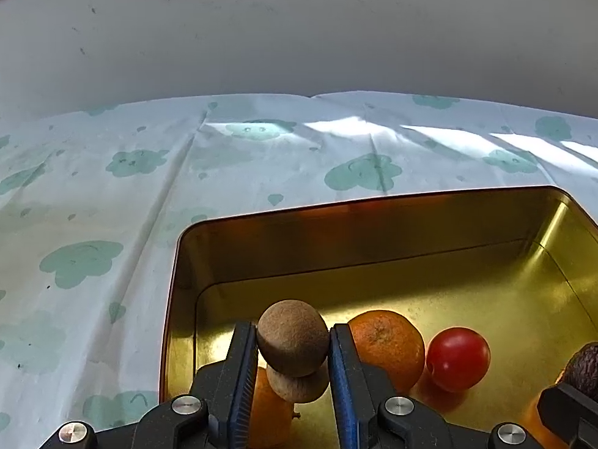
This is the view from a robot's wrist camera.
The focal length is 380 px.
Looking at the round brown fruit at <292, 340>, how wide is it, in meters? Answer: 0.022 m
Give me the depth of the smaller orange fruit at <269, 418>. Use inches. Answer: 5.3 in
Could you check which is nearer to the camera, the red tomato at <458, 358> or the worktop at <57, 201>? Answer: The red tomato
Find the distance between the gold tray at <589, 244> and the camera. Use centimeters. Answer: 17.4 cm
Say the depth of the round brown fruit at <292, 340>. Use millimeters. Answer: 108 mm
